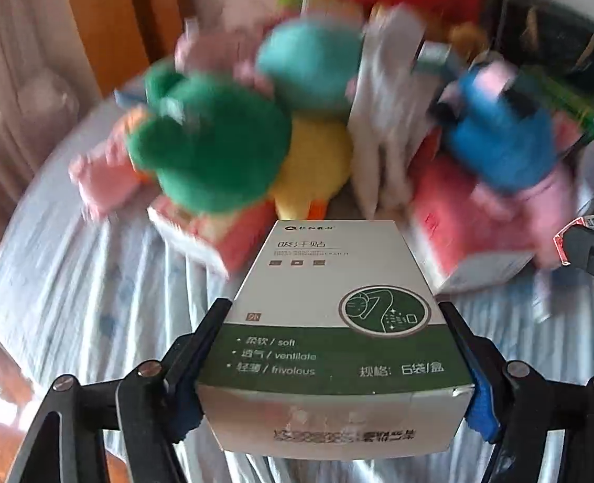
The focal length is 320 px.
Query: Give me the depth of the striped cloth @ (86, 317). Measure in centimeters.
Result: 26.0 cm
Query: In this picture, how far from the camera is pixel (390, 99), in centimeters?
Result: 20.2 cm
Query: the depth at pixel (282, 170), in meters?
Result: 0.238 m
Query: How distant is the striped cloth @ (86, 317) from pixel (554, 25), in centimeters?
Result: 82.6 cm
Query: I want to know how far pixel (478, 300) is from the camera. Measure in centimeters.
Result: 23.1 cm
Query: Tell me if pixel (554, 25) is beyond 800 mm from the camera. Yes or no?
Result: no
